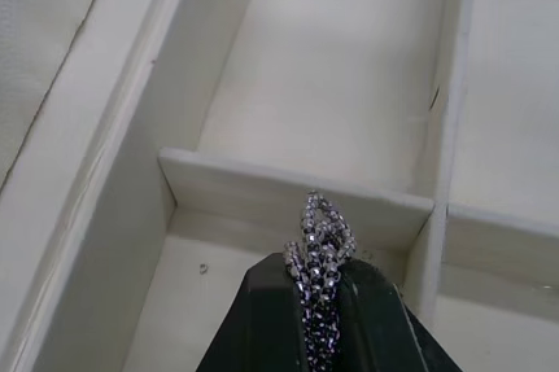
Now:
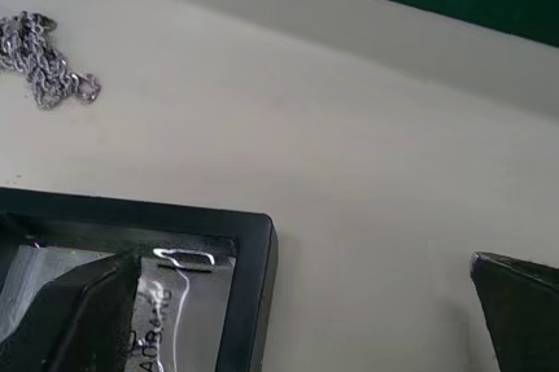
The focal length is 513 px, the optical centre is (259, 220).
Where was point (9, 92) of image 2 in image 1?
out of view
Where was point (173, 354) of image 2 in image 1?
out of view
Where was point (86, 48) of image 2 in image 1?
out of view
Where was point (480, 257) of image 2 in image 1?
on the gripper
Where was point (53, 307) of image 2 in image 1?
on the gripper
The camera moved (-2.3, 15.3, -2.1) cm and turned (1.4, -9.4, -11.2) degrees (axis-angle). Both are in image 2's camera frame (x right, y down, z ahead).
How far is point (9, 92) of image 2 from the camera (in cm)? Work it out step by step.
Same point in image 1: out of view, so can't triangulate
Depth by eye ≈ 16.1 cm
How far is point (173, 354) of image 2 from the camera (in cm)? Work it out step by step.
Same point in image 1: out of view, so can't triangulate
Depth by eye ≈ 11.4 cm
